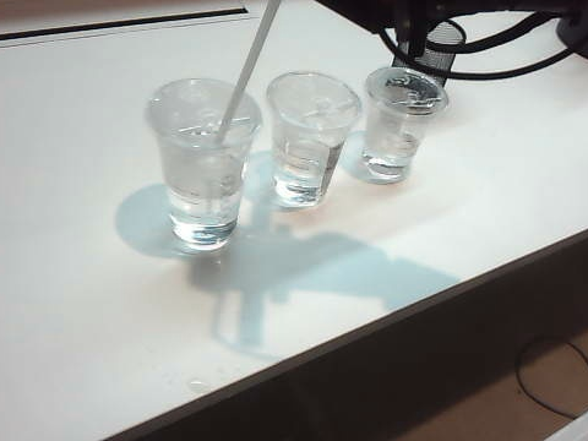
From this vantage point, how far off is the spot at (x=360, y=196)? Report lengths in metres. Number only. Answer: 0.660
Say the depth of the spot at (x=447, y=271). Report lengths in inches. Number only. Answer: 23.6
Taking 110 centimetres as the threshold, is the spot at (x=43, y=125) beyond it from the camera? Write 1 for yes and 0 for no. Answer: 0
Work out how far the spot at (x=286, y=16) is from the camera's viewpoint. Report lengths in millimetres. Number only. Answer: 923
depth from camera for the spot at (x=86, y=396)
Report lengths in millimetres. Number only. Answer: 456
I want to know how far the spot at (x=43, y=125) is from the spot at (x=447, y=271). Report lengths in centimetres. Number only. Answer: 48.8
